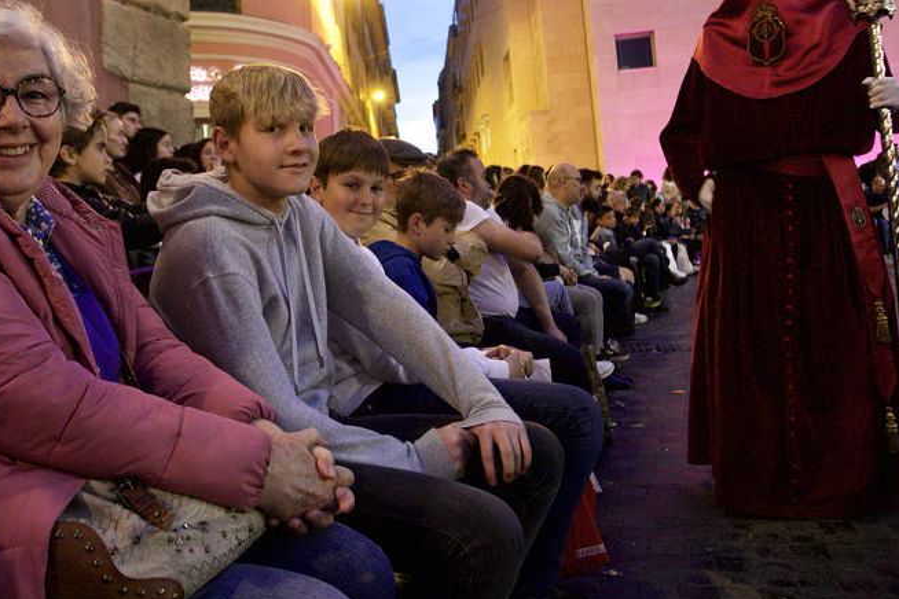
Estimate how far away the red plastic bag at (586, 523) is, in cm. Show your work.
Opposite edges: (588, 480), (588, 575)
Real span ≈ 33.8 cm
Apparent span = 575 - 480 = 95 px
Focal length ≈ 770 px
Distance = focal length × real span / apparent span = 770 × 33.8 / 95 = 274.0 cm
